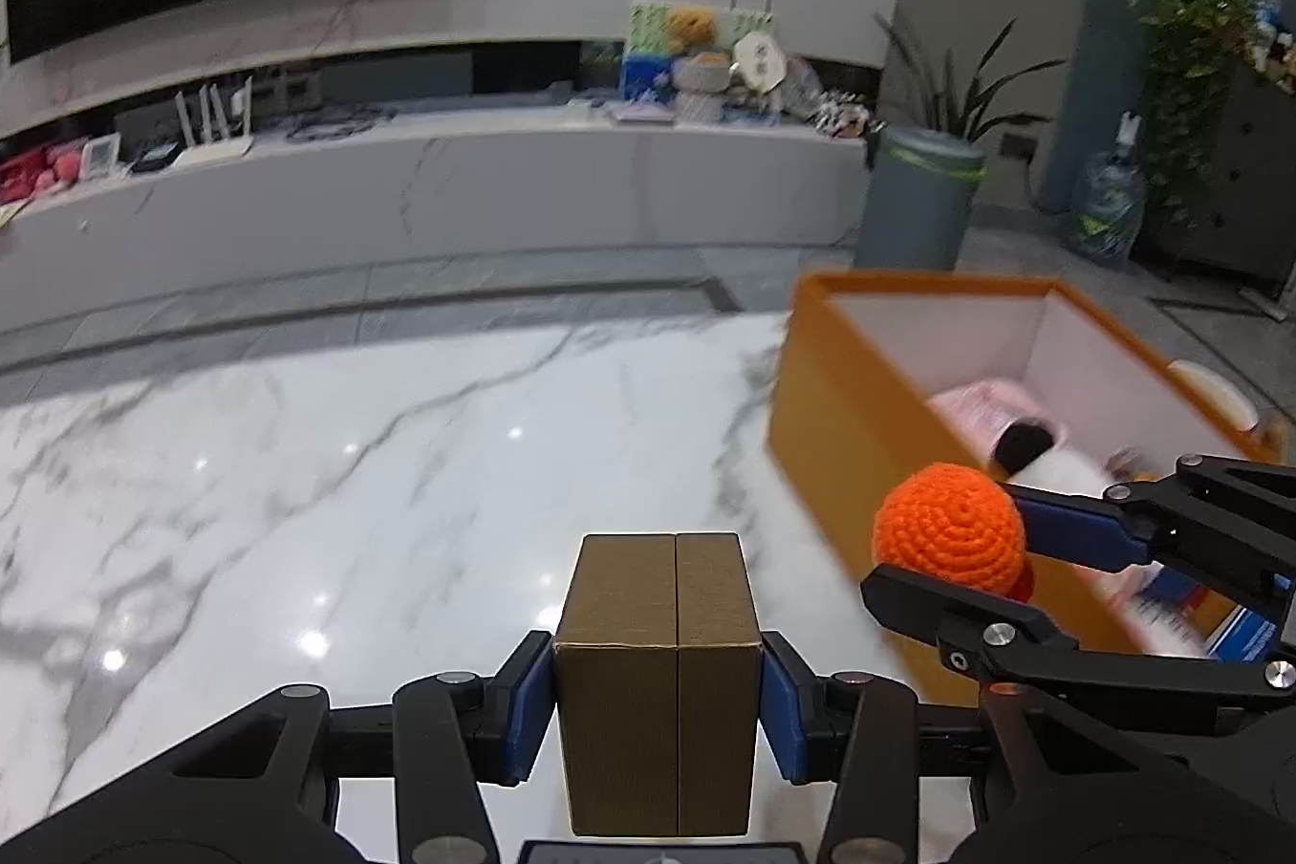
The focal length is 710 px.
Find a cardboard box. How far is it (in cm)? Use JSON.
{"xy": [657, 647], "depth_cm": 12.1}
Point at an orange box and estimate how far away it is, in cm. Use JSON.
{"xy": [831, 419], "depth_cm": 36.2}
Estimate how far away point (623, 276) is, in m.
1.561
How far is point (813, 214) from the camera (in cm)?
175.2
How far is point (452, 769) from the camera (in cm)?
7.6
